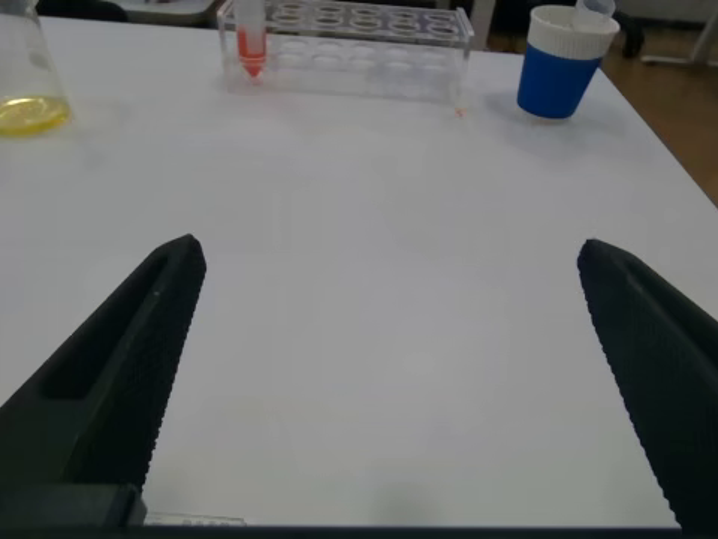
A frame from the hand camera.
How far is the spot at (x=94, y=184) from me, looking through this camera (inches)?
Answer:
Roughly 14.4 inches from the viewpoint.
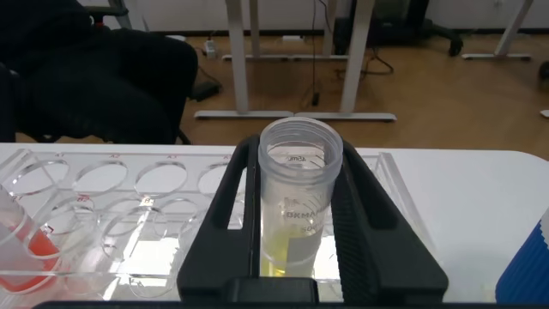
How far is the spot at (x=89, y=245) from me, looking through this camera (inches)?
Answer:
Roughly 7.8 inches from the viewpoint.
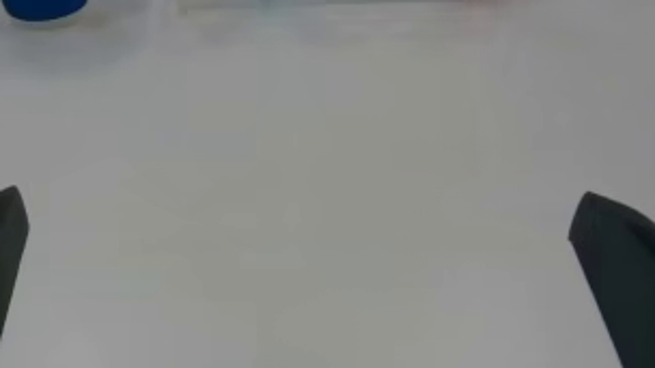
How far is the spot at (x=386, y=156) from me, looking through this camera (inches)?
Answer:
Roughly 14.8 inches from the viewpoint.
